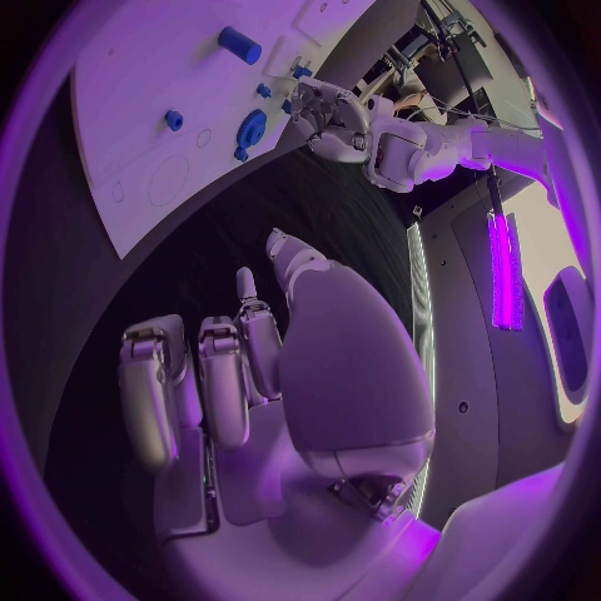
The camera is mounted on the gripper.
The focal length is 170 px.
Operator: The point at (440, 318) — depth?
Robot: The point at (440, 318) appears at a camera distance of 129.7 cm.
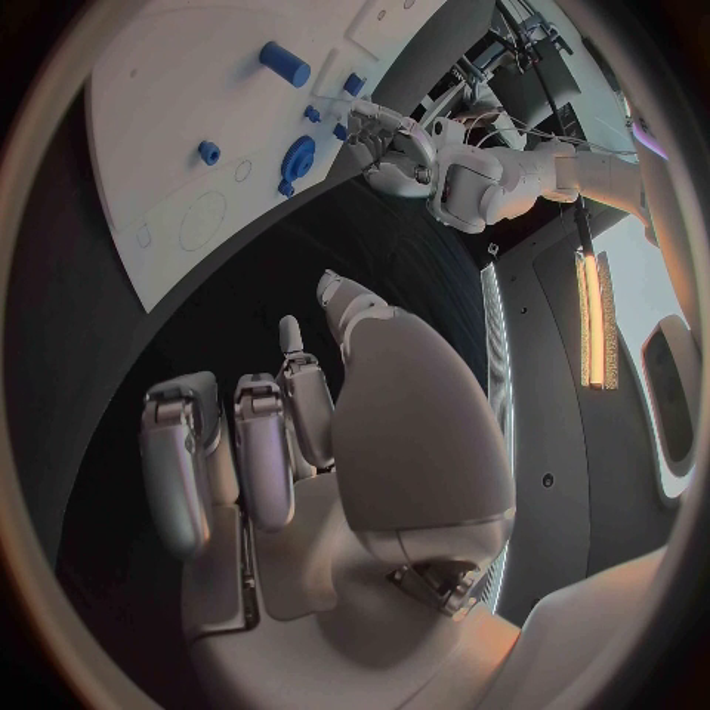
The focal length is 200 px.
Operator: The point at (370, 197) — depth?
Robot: The point at (370, 197) appears at a camera distance of 109.8 cm.
